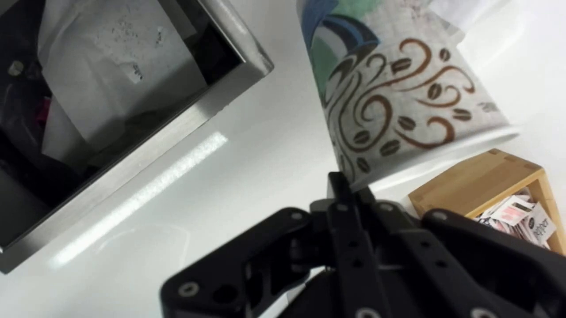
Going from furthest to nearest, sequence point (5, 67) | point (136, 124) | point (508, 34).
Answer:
1. point (5, 67)
2. point (136, 124)
3. point (508, 34)

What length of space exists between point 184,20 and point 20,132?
250 mm

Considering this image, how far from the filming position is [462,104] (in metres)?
0.118

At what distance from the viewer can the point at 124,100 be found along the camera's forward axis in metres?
0.366

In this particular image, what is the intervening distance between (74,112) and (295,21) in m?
0.300

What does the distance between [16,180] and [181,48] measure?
0.720 ft

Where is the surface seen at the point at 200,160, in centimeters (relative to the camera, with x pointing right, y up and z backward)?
(-7.1, -0.1, -27.3)

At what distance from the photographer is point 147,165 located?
265mm

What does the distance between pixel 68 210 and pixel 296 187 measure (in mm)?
191

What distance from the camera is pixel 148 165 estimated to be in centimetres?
26.7

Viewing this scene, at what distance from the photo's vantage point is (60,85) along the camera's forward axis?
0.390 meters

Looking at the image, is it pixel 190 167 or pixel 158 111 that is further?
pixel 158 111

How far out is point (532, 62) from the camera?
285 mm

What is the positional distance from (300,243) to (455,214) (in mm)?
59

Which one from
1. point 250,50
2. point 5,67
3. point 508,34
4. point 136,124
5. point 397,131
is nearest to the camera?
point 397,131

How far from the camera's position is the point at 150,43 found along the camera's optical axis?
0.373 metres

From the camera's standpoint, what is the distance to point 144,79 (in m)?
0.376

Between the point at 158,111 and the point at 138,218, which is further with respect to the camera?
the point at 158,111

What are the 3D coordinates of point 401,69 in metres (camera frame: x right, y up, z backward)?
(0.046, 0.036, -0.129)

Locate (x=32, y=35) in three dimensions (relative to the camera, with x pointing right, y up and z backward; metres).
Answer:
(-0.322, 0.160, -0.415)

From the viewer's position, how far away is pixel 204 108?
0.257 metres

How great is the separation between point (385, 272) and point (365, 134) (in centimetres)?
5.6

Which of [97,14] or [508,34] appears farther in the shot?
[97,14]
